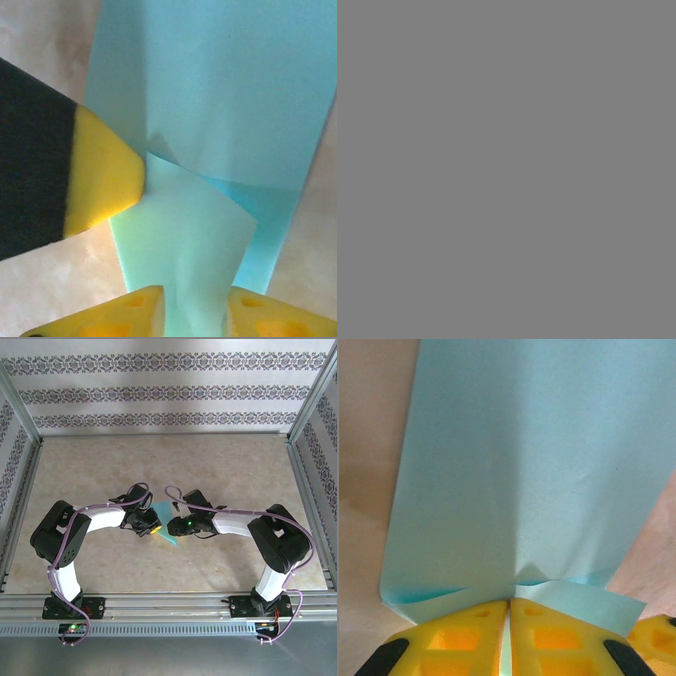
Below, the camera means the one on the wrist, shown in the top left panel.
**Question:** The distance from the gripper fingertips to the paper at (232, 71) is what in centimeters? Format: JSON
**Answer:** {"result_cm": 7.1}

